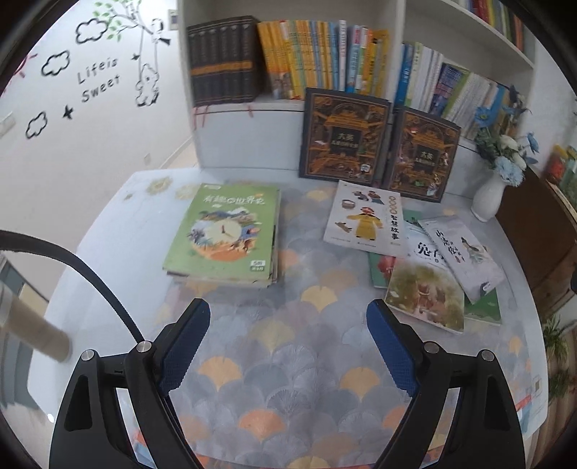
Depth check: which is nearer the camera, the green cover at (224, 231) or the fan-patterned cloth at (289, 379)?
The fan-patterned cloth sits closer.
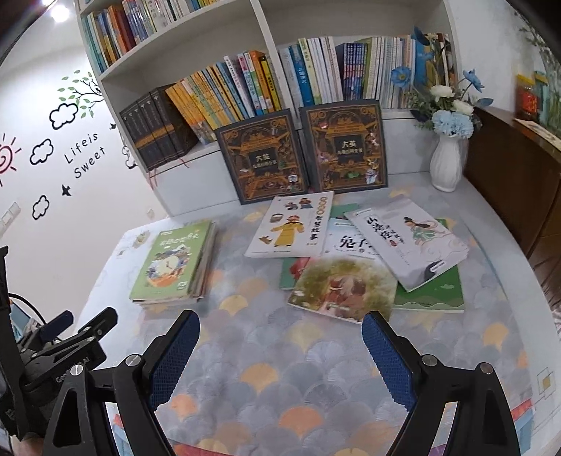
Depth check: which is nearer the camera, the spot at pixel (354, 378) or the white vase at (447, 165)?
The spot at pixel (354, 378) sits closer.
